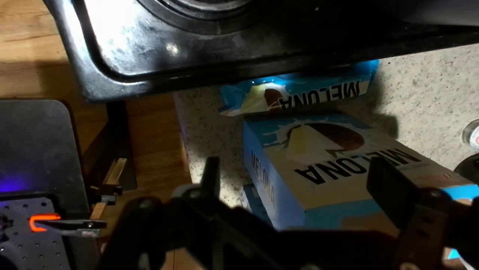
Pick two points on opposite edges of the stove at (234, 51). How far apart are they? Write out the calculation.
True size ≈ 38.0 cm
Edges: (66, 51), (422, 51)
Size in the image = 422 − 66 = 356 px
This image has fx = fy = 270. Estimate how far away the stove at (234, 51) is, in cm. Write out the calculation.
Distance = focal length × true size ÷ size in the image = 270 × 38.0 ÷ 356 = 28.8 cm
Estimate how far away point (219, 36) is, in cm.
28.1
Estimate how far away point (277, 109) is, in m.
0.342
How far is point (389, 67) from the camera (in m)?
0.385
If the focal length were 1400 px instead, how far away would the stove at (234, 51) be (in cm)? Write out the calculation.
Distance = focal length × true size ÷ size in the image = 1400 × 38.0 ÷ 356 = 149.4 cm
